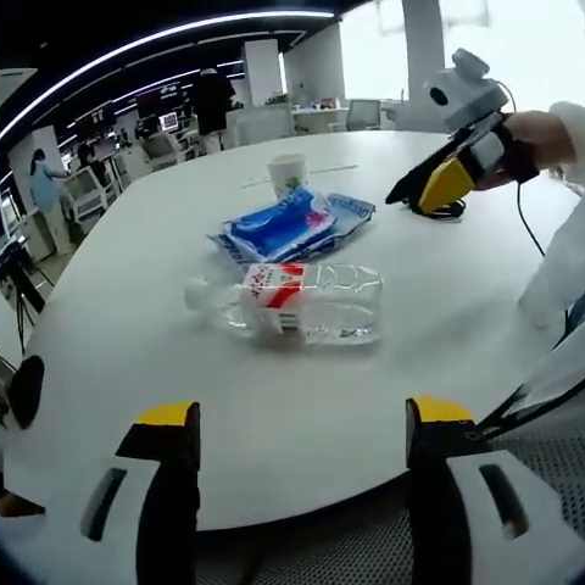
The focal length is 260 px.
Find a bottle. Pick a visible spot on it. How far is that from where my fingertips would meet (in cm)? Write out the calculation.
Where the fingertips would meet: at (297, 388), depth ~ 12.4 cm
Bottle: at (312, 304), depth ~ 19.0 cm
Ahead = object depth - fingertip depth = 19.0 - 12.4 = 6.6 cm
Right of the fingertips ~ 1.0 cm
Down from the fingertips ~ -4.0 cm
Total distance = sqrt(ahead**2 + right**2 + down**2) = sqrt(6.6**2 + 1.0**2 + (-4.0)**2) = 7.8 cm
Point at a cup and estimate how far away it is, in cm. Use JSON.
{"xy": [285, 167], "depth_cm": 36.7}
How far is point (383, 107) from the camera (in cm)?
251.7
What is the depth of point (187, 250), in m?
0.35
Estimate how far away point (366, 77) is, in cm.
291.2
